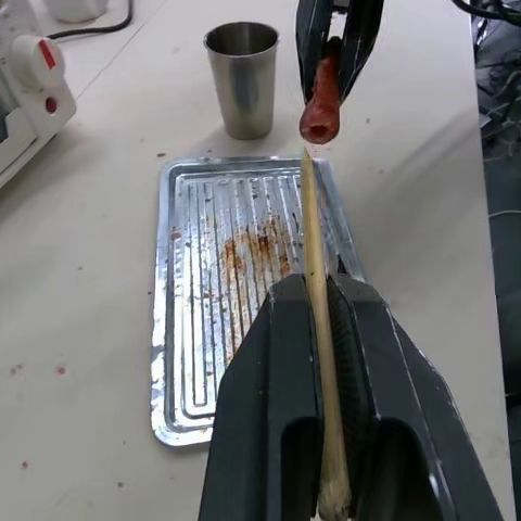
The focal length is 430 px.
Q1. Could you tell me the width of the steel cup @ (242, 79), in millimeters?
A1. Roughly 50 mm

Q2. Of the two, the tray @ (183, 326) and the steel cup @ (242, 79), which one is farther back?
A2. The steel cup

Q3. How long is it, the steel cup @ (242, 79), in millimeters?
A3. Roughly 98 mm

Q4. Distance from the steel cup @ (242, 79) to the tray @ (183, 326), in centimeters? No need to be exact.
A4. Roughly 21 cm

